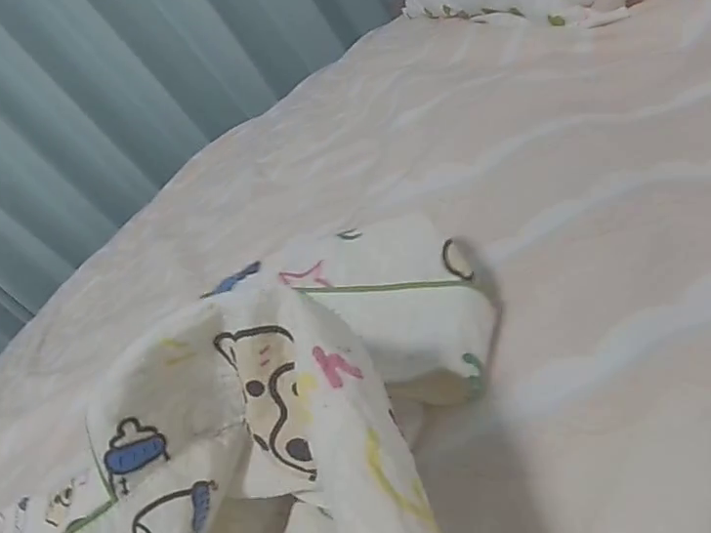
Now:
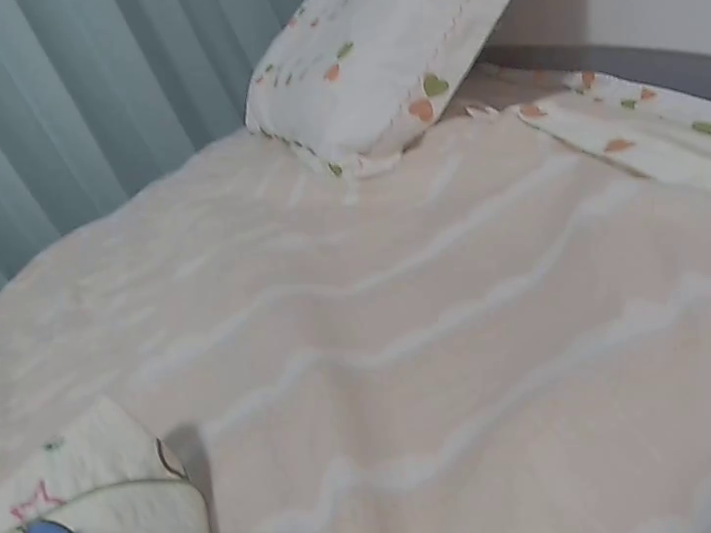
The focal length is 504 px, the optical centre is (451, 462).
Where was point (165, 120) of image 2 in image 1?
[312, 22]
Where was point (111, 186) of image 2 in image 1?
[261, 92]
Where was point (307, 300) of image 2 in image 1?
[589, 123]
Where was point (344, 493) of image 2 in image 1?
out of view
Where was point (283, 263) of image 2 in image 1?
[538, 96]
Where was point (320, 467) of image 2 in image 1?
[691, 267]
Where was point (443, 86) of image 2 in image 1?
out of view
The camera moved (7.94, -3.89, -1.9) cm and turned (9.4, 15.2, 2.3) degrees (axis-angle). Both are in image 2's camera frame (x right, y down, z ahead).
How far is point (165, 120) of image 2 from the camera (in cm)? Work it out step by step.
In image 1: (312, 22)
Lens distortion: too large to triangulate
Estimated depth: about 101.4 cm
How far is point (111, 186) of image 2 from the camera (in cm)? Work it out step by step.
In image 1: (261, 92)
Lens distortion: too large to triangulate
Estimated depth: about 103.5 cm
